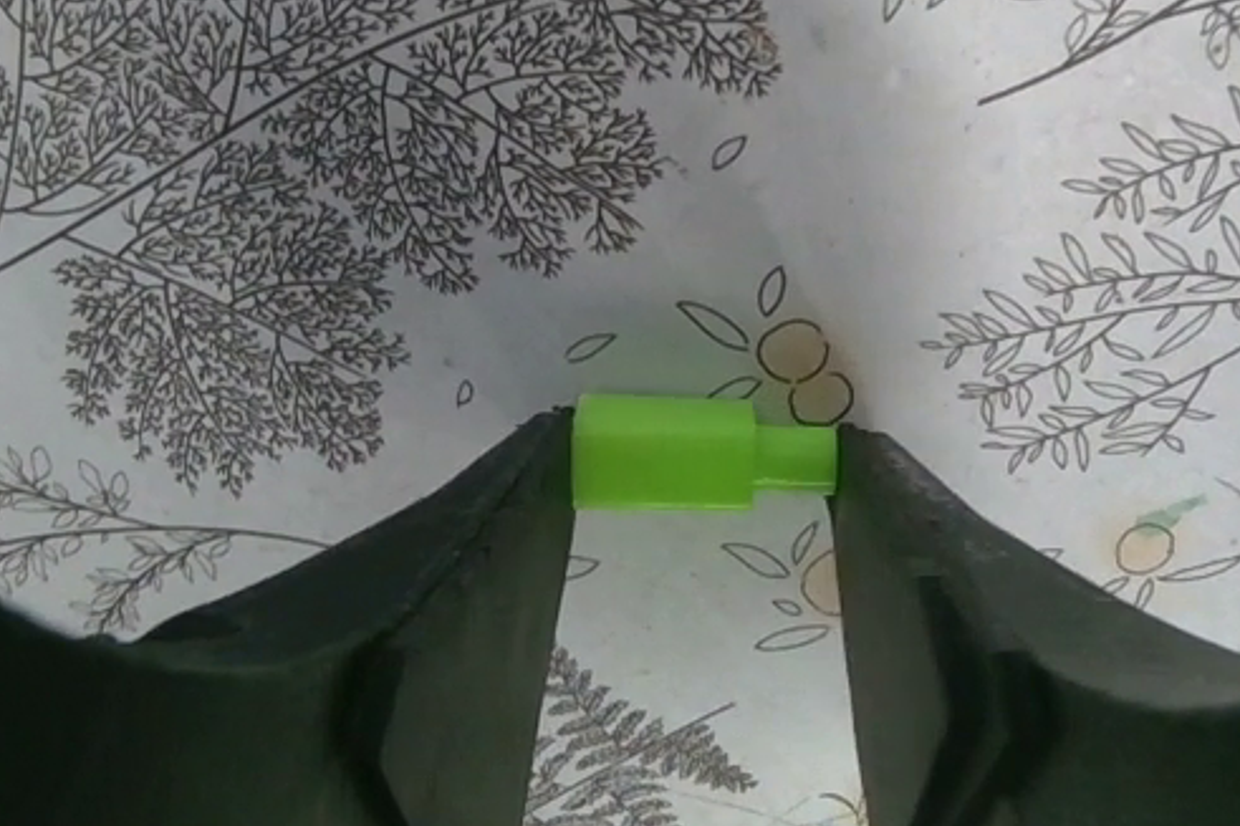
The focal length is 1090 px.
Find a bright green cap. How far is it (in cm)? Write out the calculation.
Position in the image: (670, 453)
Opposite edges: (704, 400), (704, 508)
Size in pixels = 508 − 400 = 108 px
Real size ≈ 1.4 cm
Distance = focal length × real size ÷ size in pixels = 1090 × 1.4 ÷ 108 = 14.1 cm
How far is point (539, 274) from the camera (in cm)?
14.5
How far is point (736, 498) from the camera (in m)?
0.144
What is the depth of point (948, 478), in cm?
15.2
